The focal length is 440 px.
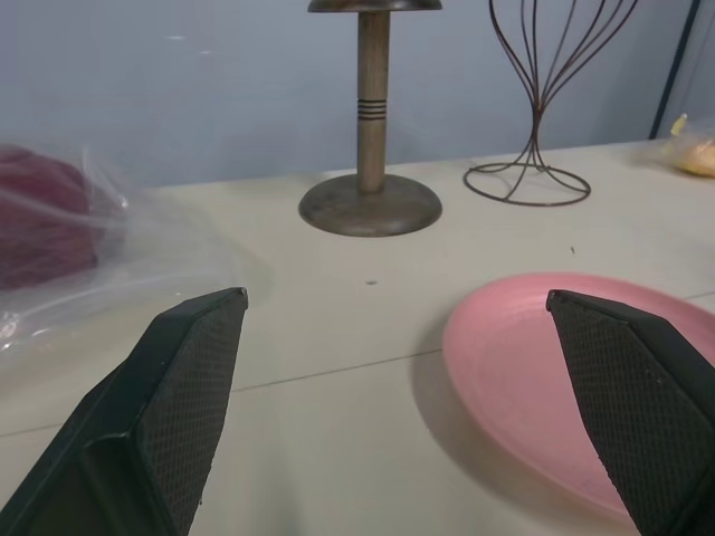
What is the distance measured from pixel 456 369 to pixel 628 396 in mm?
193

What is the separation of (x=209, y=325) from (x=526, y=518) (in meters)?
0.185

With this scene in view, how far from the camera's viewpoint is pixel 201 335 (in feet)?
0.251

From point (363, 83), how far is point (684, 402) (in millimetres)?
462

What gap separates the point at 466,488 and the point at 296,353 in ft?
0.450

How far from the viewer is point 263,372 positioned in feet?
0.931

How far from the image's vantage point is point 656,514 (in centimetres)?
6.6

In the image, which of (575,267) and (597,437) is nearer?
(597,437)

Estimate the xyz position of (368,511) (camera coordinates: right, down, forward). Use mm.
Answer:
(5, 112, 202)

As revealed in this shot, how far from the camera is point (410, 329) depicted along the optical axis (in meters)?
0.320

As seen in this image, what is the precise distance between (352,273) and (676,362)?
332 millimetres

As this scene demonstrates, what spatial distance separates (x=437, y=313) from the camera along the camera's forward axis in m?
0.337

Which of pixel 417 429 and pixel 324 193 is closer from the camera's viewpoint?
pixel 417 429

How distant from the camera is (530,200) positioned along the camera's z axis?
21.43 inches

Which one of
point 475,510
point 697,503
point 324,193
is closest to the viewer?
point 697,503

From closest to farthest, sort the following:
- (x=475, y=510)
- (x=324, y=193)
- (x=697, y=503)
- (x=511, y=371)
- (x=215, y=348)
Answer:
1. (x=697, y=503)
2. (x=215, y=348)
3. (x=475, y=510)
4. (x=511, y=371)
5. (x=324, y=193)

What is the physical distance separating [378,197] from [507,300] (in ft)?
0.746

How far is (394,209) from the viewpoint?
1.604 ft

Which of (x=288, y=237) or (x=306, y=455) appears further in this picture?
(x=288, y=237)

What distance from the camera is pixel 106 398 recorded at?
0.200 feet

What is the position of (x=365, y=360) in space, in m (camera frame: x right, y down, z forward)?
(0.005, 0.059, 0.292)

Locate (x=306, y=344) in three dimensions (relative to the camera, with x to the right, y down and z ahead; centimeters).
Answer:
(-3.6, 5.1, 30.7)

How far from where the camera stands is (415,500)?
0.206 meters
